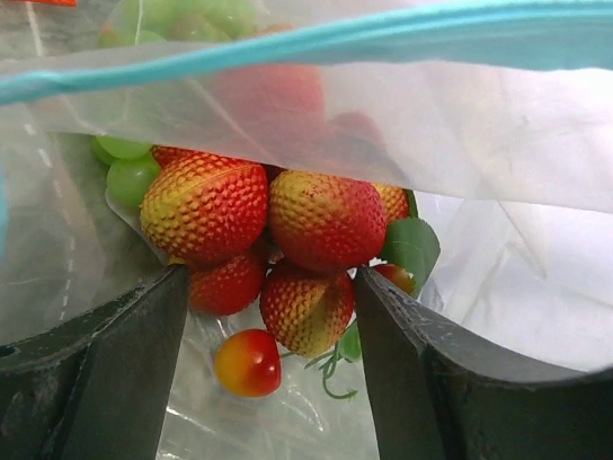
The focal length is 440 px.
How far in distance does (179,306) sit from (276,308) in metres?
0.036

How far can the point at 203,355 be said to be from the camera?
6.90 inches

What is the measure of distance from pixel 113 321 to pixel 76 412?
2.5 centimetres

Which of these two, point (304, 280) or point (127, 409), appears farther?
point (304, 280)

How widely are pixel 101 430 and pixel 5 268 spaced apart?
62 millimetres

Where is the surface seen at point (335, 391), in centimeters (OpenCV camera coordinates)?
(1.7, 9.7, 26.8)

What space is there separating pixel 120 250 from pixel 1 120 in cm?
5.5

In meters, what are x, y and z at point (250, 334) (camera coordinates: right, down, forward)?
(-0.022, 0.040, 0.171)

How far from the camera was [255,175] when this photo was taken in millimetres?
144

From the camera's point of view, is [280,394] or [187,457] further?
[280,394]

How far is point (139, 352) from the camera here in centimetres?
10.1

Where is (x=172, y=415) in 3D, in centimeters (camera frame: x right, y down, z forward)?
(-4.7, 6.5, 15.3)

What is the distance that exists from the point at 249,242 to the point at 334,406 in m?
0.155

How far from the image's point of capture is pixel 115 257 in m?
0.151

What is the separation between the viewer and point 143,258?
162 millimetres

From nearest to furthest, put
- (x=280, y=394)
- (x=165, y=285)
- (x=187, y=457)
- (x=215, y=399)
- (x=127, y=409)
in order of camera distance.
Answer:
(x=127, y=409) → (x=165, y=285) → (x=187, y=457) → (x=215, y=399) → (x=280, y=394)

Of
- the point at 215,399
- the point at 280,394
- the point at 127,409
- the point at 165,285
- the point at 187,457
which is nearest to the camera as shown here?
the point at 127,409

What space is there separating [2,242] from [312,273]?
0.312 feet

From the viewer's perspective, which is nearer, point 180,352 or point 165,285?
point 165,285

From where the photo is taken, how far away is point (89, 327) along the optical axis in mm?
87

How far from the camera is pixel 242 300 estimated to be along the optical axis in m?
0.162

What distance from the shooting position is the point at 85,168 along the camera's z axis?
0.149 metres

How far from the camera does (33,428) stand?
2.33 inches
